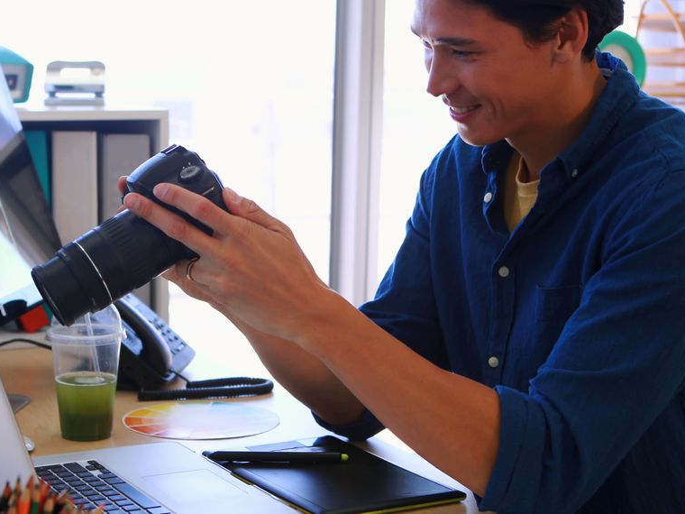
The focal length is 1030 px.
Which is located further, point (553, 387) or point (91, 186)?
point (91, 186)

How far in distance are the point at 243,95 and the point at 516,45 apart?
1860mm

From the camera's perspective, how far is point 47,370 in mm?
1432

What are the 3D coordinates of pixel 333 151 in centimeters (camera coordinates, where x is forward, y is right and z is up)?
(297, -2, 30)

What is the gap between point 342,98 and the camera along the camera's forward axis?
293 centimetres

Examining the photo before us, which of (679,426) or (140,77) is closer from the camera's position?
(679,426)

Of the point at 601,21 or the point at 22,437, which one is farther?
the point at 601,21

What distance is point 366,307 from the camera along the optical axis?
4.31 feet

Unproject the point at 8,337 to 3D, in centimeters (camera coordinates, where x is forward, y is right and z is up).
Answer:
(160, -52, -13)

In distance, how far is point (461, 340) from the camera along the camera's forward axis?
1.27m

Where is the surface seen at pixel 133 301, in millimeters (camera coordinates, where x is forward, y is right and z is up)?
(1536, -313, -67)

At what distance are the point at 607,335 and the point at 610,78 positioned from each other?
1.10 feet

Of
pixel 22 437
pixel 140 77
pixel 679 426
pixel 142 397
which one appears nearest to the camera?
pixel 22 437

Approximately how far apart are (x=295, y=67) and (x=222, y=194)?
202 cm

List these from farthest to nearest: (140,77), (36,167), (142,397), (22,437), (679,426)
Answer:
(140,77) → (36,167) → (142,397) → (679,426) → (22,437)

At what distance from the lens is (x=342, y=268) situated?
3.00 m

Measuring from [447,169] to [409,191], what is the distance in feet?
5.94

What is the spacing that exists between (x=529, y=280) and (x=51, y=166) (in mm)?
970

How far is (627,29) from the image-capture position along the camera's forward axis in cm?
318

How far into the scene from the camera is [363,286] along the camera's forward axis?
2.97 meters

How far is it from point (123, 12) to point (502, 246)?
5.54 feet

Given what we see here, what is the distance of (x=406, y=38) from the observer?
293cm

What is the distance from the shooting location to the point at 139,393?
4.32ft
